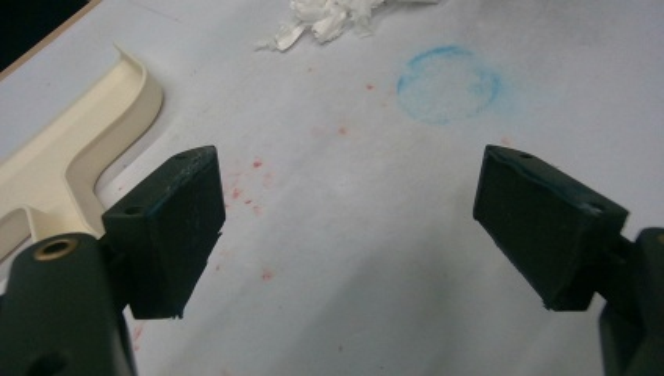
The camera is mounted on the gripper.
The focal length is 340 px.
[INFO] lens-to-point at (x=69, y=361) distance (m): 0.047
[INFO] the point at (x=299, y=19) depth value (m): 0.219
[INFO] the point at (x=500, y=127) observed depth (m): 0.139
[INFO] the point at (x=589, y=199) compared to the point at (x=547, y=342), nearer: point at (x=589, y=199)
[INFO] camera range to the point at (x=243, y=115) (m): 0.191
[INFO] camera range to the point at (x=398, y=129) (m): 0.154
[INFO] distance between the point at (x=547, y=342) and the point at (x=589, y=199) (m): 0.056
